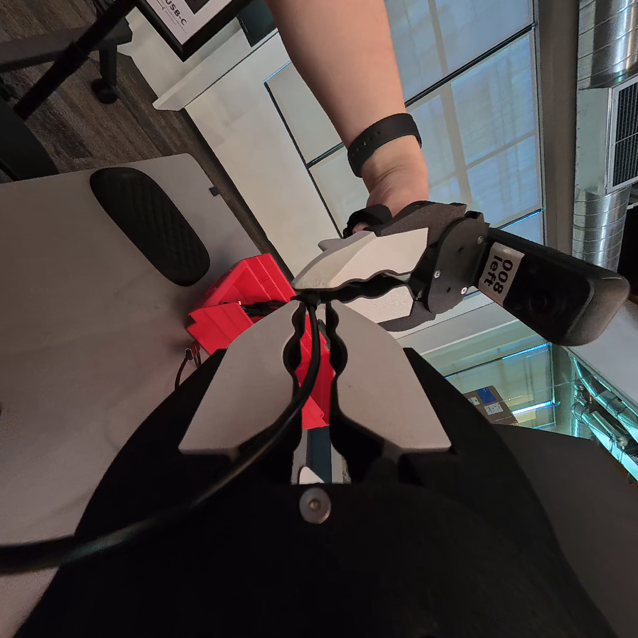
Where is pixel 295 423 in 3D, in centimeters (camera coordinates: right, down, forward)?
(-0.7, 2.9, 7.5)

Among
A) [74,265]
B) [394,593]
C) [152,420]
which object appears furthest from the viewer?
[74,265]

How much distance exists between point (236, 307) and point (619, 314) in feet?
12.932

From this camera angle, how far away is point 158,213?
0.412 meters

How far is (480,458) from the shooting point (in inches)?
2.44

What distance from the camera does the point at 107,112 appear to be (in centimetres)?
151.0

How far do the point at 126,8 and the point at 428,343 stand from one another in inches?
139.94

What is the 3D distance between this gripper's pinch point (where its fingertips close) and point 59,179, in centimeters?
37.4

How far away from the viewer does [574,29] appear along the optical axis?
79.86 inches

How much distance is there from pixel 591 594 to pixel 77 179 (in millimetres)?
794

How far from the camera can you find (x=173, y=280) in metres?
0.404

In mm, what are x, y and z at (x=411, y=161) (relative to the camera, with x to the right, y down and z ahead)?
(84, -143, 243)

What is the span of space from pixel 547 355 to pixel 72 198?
5.365m

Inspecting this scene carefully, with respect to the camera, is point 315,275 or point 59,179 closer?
point 315,275

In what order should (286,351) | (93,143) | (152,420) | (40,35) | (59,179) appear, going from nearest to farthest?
(152,420), (286,351), (59,179), (40,35), (93,143)

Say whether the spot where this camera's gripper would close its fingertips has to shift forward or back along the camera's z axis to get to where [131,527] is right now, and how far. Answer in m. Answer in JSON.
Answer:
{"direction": "back", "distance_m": 0.095}

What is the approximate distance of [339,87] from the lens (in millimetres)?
236

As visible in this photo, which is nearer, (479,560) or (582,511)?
(479,560)

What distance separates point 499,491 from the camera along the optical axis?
5.6 centimetres

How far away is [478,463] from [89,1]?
308.5 cm

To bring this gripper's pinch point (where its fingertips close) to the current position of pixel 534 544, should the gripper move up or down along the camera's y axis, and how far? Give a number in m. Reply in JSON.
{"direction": "down", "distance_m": 0.047}

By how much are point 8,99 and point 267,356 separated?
5.338 feet

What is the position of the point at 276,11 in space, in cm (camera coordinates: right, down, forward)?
(-3.8, -27.1, 23.6)

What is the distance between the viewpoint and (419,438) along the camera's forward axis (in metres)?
0.066

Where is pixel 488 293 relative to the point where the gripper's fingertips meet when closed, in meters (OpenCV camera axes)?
(0.129, -0.012, 0.057)

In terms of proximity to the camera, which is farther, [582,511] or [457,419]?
[582,511]

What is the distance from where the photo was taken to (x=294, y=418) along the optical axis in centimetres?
7.3
